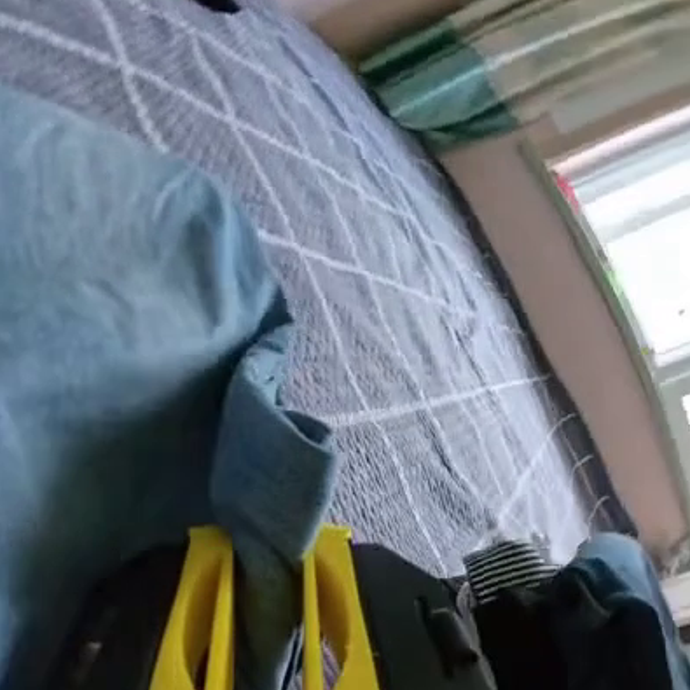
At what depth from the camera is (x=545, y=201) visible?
1955 millimetres

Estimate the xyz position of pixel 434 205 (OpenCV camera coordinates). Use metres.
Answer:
(0.275, -0.443, 1.554)

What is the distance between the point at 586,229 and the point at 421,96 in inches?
31.46

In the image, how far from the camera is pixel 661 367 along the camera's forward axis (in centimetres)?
189.5

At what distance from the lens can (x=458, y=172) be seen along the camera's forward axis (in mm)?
2110

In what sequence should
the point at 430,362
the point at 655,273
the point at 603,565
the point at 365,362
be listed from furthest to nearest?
the point at 655,273, the point at 430,362, the point at 365,362, the point at 603,565

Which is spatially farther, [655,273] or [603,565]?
[655,273]

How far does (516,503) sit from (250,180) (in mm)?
621

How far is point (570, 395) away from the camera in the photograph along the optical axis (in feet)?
6.253

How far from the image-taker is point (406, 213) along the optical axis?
109.1cm

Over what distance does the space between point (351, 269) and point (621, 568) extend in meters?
0.461

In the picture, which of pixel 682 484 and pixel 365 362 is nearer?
pixel 365 362

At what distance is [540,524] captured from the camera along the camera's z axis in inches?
33.42

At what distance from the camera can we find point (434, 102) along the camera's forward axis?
1.901 metres

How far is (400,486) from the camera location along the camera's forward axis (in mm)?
449

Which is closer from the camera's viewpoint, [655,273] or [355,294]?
[355,294]

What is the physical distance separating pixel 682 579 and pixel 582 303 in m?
1.109

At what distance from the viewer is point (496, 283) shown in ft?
6.261

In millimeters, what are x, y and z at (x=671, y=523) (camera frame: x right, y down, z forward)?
(1376, 608, 1705)

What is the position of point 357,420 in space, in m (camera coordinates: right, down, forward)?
(0.011, 0.067, 0.442)

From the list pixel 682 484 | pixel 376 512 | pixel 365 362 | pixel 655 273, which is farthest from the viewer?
pixel 655 273

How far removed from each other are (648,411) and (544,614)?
1.862 m

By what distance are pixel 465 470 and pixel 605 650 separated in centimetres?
40.0
